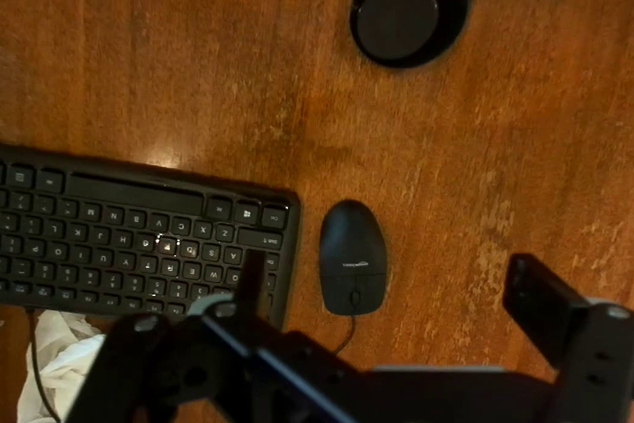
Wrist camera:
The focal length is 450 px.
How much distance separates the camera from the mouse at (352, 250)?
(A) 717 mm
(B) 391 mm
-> B
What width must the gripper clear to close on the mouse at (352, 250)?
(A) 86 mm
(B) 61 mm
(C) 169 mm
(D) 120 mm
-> B
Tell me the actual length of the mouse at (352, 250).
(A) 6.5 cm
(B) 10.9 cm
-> B
